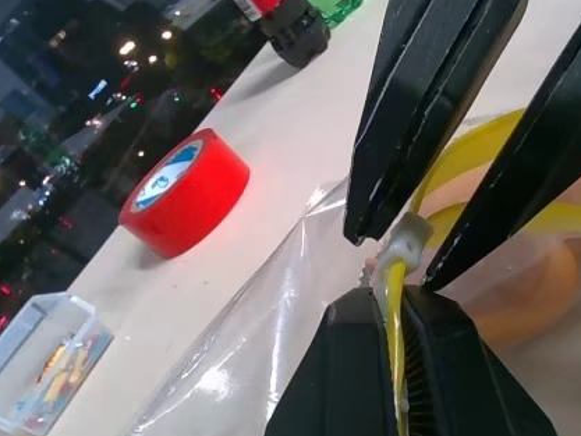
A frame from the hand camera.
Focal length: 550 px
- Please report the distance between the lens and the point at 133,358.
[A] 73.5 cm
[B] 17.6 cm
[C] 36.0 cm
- C
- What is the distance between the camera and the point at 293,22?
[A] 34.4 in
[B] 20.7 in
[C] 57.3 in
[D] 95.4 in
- B
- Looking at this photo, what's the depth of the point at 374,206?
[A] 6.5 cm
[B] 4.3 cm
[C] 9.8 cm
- C
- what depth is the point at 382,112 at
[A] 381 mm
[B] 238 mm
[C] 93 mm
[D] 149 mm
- C
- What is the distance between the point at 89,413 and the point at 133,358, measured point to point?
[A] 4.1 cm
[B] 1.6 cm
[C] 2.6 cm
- A
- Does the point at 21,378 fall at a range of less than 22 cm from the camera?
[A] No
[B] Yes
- A
